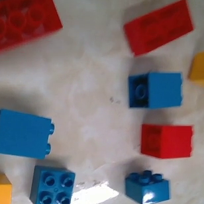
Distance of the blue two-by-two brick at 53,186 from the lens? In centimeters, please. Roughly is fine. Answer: Around 21 centimeters.
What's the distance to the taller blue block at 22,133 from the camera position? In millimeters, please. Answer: Around 190 millimeters.
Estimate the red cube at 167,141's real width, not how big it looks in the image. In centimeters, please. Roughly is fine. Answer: Around 3 centimeters.
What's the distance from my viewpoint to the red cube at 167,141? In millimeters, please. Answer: Around 242 millimeters.
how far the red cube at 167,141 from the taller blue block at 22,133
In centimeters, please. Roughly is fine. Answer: Around 14 centimeters.
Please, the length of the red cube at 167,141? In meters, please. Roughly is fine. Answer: Around 0.05 meters.
